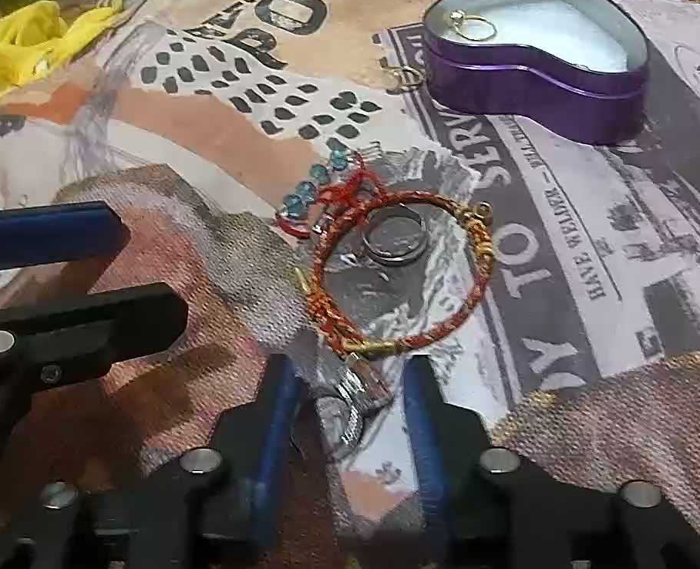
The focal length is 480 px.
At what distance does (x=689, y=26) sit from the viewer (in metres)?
0.19

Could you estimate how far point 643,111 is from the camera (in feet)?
0.53

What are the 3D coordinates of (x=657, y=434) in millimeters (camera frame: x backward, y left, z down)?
(-102, -81, 41)

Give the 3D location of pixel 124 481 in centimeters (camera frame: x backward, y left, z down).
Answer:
(-10.7, 5.8, 5.2)

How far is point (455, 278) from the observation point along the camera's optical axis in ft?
0.47

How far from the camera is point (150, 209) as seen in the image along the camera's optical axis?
5.85 inches

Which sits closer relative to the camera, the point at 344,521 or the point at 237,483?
the point at 237,483

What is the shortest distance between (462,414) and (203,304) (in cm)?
8.2

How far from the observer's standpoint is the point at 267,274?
0.497ft

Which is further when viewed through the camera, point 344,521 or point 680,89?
point 680,89

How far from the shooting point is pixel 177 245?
0.464 feet

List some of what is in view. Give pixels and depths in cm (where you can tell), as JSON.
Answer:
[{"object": "purple heart-shaped tin", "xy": [542, 52], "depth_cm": 15.3}, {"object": "sparkly silver ring", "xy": [345, 411]}, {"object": "blue-beaded red cord charm", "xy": [326, 199]}, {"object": "plain silver ring", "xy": [395, 238]}]

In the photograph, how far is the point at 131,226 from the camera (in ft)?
0.48

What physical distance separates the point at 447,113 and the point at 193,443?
0.16 meters

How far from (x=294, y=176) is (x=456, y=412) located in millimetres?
115

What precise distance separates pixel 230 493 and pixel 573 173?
0.15 meters

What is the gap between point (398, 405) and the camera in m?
0.12

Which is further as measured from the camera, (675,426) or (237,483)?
(675,426)
